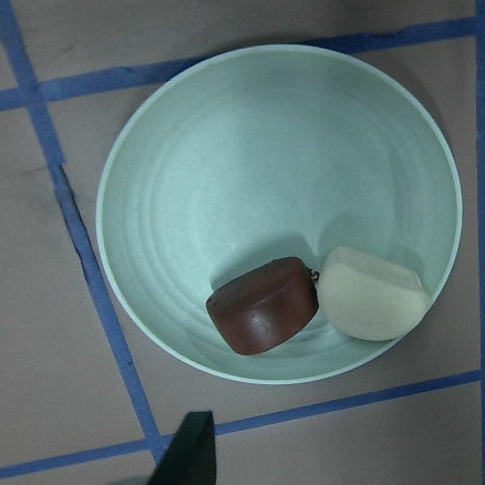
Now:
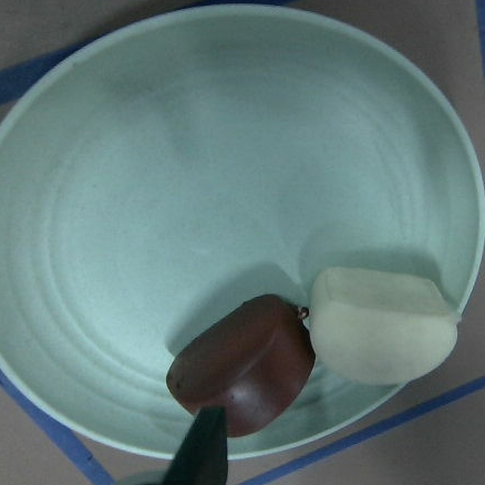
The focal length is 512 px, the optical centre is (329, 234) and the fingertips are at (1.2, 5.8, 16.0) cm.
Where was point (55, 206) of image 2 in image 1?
[165, 157]
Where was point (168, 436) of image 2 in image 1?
[196, 350]
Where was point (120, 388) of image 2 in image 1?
[170, 304]
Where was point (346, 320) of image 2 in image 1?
[345, 279]
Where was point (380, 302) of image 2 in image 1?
[372, 272]
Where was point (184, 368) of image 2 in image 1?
[221, 294]
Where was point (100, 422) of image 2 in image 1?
[152, 324]
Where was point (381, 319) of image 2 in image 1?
[371, 283]
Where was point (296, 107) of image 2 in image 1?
[339, 124]
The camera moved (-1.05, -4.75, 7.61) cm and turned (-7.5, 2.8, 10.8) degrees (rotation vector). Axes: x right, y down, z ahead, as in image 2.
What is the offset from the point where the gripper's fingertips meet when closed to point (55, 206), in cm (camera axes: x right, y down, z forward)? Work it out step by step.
Same point in image 1: (165, 157)
Lens distortion: small
Corrected for the turn = (165, 157) rotated by (7.5, -2.8, -10.8) degrees = (114, 121)
Parallax in y = 121 - 206 = -85 px
Pixels from centre = 121 - 234 = -113 px
Depth = (focal length * move down - pixels from centre * move ahead) / parallax = (512 * (-4.75) - (-113) * 7.61) / (-85) = (-2432 - (-859.93)) / (-85) = -1572.07 / (-85) = 18.5 cm
Right of the camera = (x - centre x) * depth / focal length = (55 - 329) * 18.5 / 512 = -9.9 cm
Down from the camera = (y - centre y) * depth / focal length = (206 - 234) * 18.5 / 512 = -1.0 cm
Offset = (right, down, depth) - fingertips = (-9.9, -1.0, 18.5) - (1.2, 5.8, 16.0) = (-11.1, -6.8, 2.5) cm
Between the fingers? no
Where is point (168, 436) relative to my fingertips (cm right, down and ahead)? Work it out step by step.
Same point in image 1: (196, 350)
Lens distortion: small
Corrected for the turn = (196, 350) rotated by (7.5, -2.8, -10.8) degrees = (190, 307)
Parallax in y = 307 - 436 = -129 px
Pixels from centre = 307 - 234 = 73 px
Depth = (focal length * move down - pixels from centre * move ahead) / parallax = (512 * (-4.75) - 73 * 7.61) / (-129) = (-2432 - 555.53) / (-129) = -2987.53 / (-129) = 23.2 cm
Right of the camera = (x - centre x) * depth / focal length = (168 - 329) * 23.2 / 512 = -7.3 cm
Down from the camera = (y - centre y) * depth / focal length = (436 - 234) * 23.2 / 512 = 9.2 cm
Offset = (right, down, depth) - fingertips = (-7.3, 9.2, 23.2) - (1.2, 5.8, 16.0) = (-8.5, 3.4, 7.2) cm
Between the fingers? no
